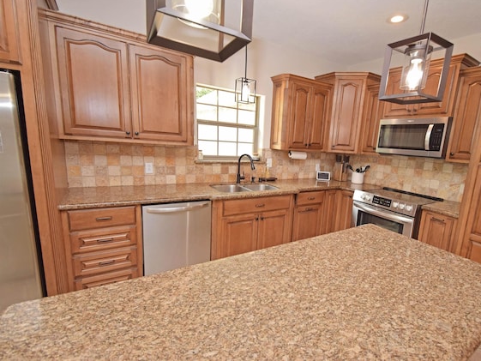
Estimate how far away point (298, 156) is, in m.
3.225
